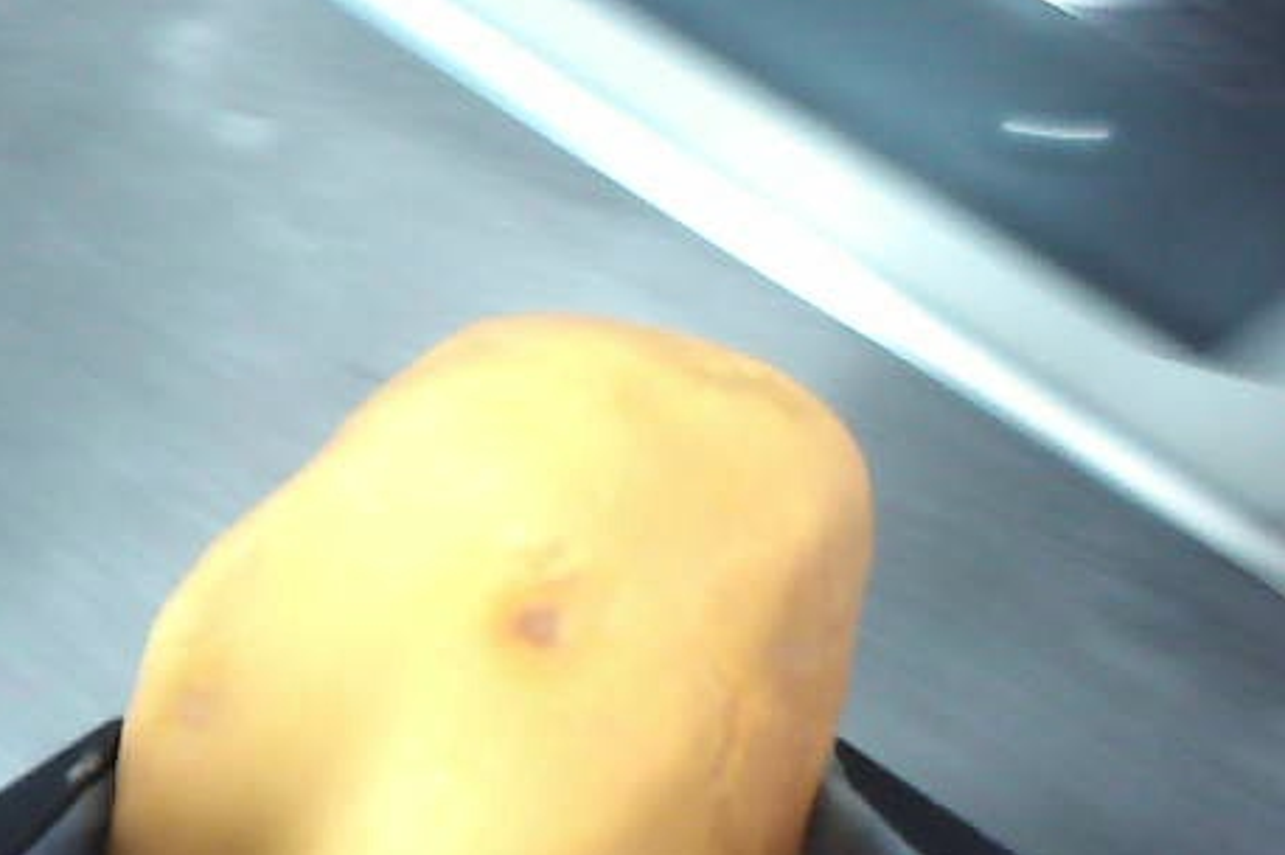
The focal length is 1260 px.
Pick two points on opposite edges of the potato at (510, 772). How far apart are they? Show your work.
Physical size ≈ 5.8 cm
Endpoints: (141, 675), (798, 848)
Size in the image = √((798 - 141)² + (848 - 675)²) = 679 px
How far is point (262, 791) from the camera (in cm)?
9.2
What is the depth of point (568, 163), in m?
0.315
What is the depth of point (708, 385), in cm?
11.0
